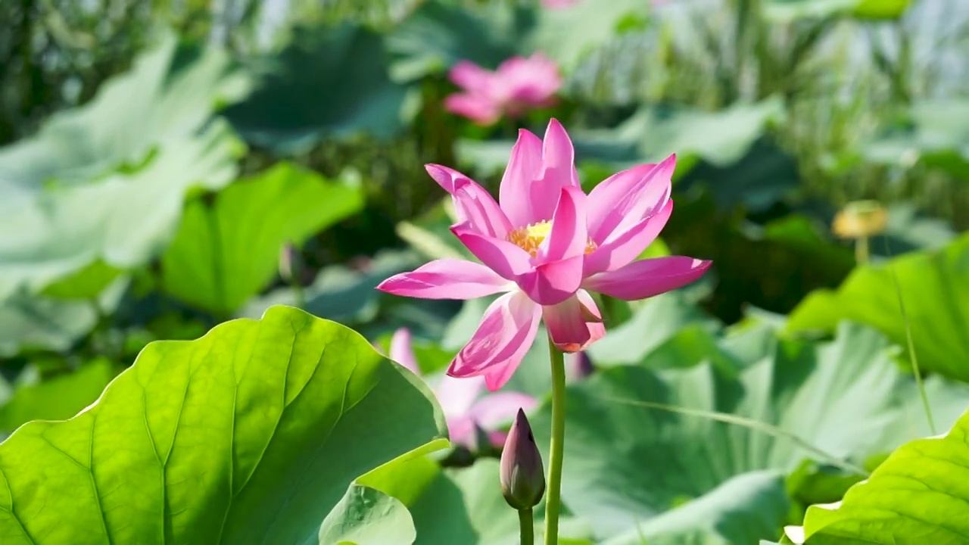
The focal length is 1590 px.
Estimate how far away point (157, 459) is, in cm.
113.0
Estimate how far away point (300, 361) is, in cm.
113.7
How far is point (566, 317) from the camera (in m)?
0.99
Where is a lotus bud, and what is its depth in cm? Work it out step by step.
Position in the image: (521, 466)
Endpoints: (519, 409), (523, 508)
Apparent size = sqrt((523 - 519)**2 + (508 - 409)**2) = 99 px
Real size ~ 6.4 cm
Distance = focal length * real size / apparent size = 1590 * 6.4 / 99 = 102.8 cm
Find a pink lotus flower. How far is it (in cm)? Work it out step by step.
Position in the image: (549, 253)
Endpoints: (386, 291), (668, 192)
Apparent size = sqrt((668 - 386)**2 + (291 - 192)**2) = 299 px
Real size ~ 18.9 cm
Distance = focal length * real size / apparent size = 1590 * 18.9 / 299 = 100.5 cm
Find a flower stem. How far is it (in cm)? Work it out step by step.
Position in the image: (556, 442)
Endpoints: (550, 337), (553, 543)
Apparent size = sqrt((553 - 550)**2 + (543 - 337)**2) = 206 px
Real size ~ 12.8 cm
Distance = focal length * real size / apparent size = 1590 * 12.8 / 206 = 98.8 cm
